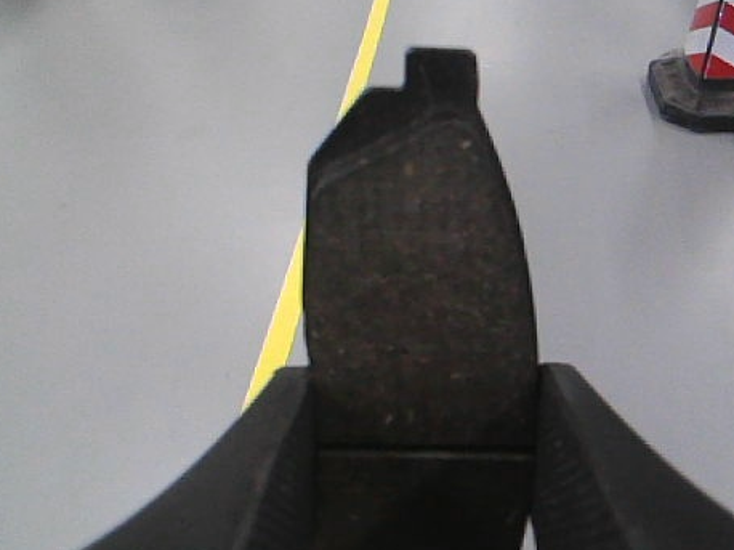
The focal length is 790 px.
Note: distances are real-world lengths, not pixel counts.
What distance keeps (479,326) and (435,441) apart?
0.064 feet

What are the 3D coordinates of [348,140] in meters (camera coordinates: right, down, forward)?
(-0.003, -0.022, 0.128)

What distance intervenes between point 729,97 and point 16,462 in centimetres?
175.9

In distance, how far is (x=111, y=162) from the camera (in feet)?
6.906

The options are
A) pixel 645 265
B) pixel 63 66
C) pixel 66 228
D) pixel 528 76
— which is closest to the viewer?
pixel 645 265

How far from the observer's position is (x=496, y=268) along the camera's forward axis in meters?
0.124

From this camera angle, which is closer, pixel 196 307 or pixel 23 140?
pixel 196 307

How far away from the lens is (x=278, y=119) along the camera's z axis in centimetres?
218.4

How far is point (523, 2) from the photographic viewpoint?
261.9 cm

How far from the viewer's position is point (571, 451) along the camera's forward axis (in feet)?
0.347

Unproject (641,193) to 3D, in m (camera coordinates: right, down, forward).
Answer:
(0.633, -0.188, 1.776)

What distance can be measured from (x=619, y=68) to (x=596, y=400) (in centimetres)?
230.0

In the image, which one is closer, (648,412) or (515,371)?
(515,371)

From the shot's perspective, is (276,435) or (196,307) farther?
(196,307)

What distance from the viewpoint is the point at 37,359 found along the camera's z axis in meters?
1.580

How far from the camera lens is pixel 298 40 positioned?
255.2 centimetres

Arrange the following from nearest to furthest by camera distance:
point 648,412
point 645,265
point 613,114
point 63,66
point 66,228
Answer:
point 648,412
point 645,265
point 66,228
point 613,114
point 63,66

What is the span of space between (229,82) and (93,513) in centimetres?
143.6

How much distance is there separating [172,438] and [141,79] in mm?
1417

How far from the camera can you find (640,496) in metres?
0.091

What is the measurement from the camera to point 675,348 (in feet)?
4.669

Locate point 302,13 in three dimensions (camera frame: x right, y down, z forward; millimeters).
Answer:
(-225, -907, 2717)

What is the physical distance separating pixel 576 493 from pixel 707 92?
2.079m
